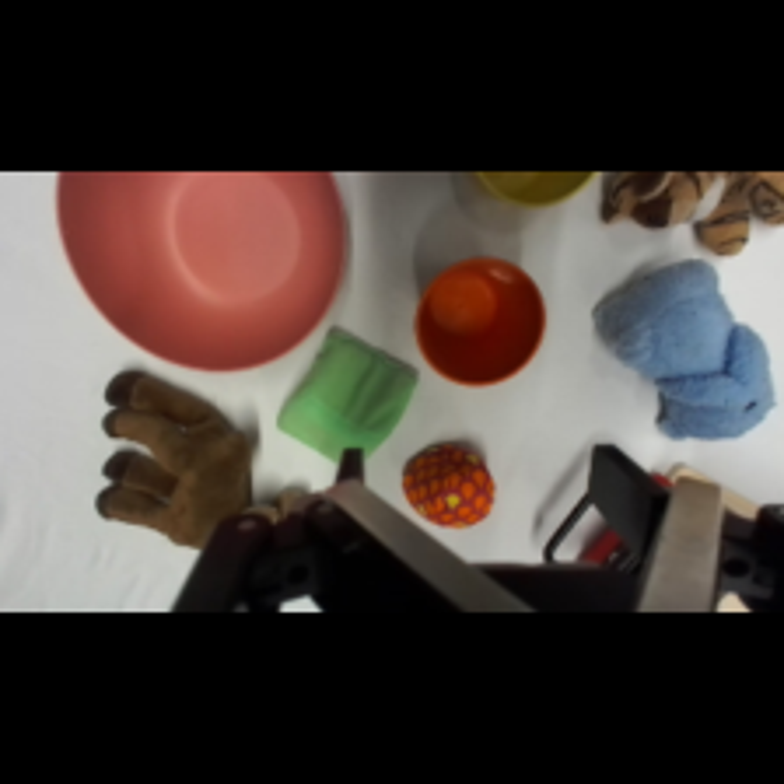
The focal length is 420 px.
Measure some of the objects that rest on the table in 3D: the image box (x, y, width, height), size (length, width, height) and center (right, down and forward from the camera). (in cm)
1. blue plush toy: [595, 262, 179, 179]; [13.6, 7.8, 6.7]; [21.7, -2.5, 31.5] cm
2. brown plush toy: [98, 374, 154, 176]; [12.1, 12.0, 5.5]; [-17.4, 5.4, 34.6] cm
3. green cloth bag: [280, 329, 136, 133]; [9.5, 7.9, 5.0]; [-3.5, 1.0, 33.5] cm
4. orange textured ball: [402, 444, 95, 84]; [6.7, 5.9, 5.5]; [4.8, 7.3, 35.2] cm
5. orange cup: [416, 259, 130, 129]; [8.0, 7.1, 7.5]; [5.8, -5.0, 30.2] cm

